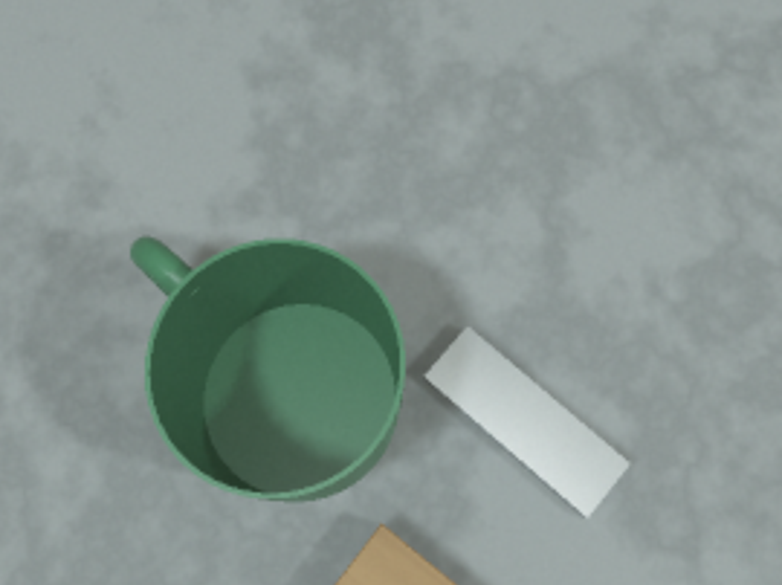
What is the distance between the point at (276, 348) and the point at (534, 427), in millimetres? 90
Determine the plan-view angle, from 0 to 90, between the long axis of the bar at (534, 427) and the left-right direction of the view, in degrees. 41
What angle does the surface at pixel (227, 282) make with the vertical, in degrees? 2
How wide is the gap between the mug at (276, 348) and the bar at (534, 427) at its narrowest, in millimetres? 8
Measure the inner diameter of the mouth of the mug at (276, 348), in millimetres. 69
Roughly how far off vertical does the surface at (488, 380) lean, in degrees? 90
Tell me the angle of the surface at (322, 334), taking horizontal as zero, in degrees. 0
